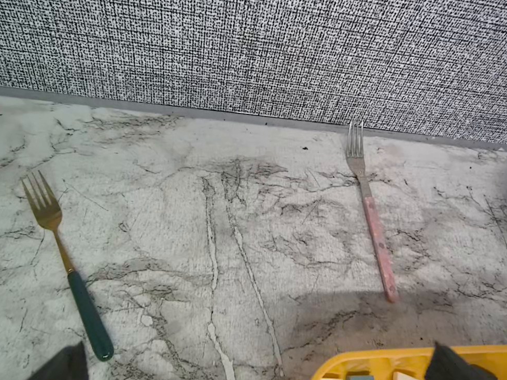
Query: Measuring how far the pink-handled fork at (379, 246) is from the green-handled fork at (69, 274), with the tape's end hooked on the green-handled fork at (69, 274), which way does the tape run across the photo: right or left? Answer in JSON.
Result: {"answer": "right"}
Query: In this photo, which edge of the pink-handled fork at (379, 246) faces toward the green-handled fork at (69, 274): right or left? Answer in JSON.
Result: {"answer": "left"}
